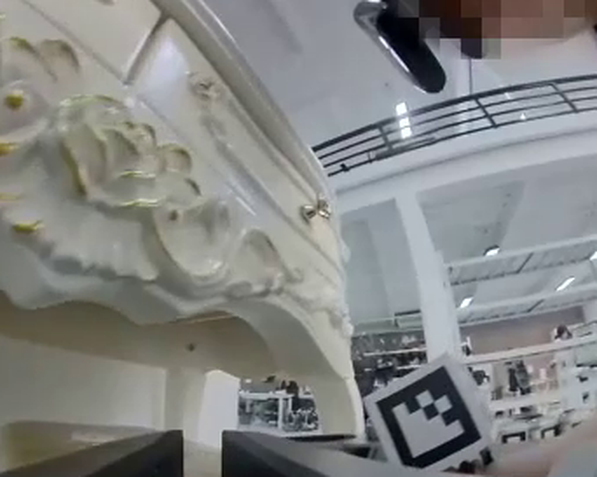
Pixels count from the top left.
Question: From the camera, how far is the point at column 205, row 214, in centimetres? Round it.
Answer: 11 centimetres

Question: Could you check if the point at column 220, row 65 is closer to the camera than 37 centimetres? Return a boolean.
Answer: true

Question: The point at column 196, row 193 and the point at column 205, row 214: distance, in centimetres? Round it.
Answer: 1 centimetre

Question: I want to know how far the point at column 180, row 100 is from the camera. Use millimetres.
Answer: 133 millimetres

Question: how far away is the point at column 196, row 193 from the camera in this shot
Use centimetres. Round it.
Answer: 11 centimetres

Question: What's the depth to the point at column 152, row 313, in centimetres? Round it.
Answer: 8 centimetres

